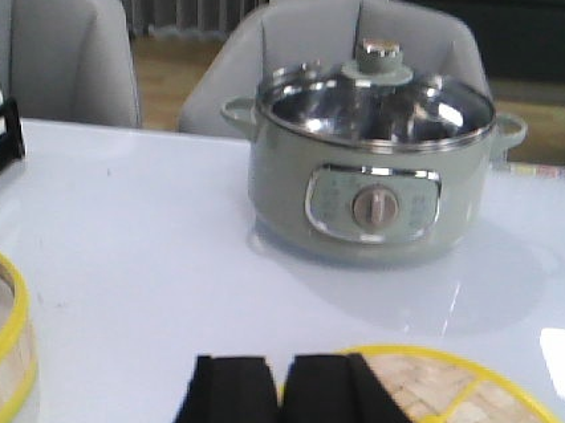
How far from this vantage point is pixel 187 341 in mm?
540

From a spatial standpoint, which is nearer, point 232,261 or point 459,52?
point 232,261

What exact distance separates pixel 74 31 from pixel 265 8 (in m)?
0.298

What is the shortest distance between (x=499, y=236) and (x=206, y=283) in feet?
1.078

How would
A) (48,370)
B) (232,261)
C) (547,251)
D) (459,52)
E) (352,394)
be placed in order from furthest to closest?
1. (459,52)
2. (547,251)
3. (232,261)
4. (48,370)
5. (352,394)

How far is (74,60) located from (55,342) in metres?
0.605

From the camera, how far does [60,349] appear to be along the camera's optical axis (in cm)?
52.2

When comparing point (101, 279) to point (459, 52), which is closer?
point (101, 279)

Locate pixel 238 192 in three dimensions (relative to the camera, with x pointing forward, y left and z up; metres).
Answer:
(0.773, 0.053, 0.022)

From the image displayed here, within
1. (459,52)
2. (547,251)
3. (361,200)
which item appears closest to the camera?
(361,200)

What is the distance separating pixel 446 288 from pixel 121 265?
1.029 feet

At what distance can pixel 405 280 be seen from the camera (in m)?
0.637

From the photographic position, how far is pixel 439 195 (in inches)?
23.31

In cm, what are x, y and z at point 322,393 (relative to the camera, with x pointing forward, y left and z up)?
(10.2, -0.6, -2.9)

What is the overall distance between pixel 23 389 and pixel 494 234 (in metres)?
0.502

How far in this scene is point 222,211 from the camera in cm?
73.3

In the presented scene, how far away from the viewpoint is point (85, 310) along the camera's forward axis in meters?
0.568

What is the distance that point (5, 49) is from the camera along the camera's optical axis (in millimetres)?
1060

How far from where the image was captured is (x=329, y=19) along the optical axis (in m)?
1.039

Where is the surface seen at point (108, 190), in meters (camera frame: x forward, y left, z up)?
(0.760, 0.203, 0.025)

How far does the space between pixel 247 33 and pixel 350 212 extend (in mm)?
533

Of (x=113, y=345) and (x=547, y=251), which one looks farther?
(x=547, y=251)

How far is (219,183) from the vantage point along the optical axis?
2.591 feet
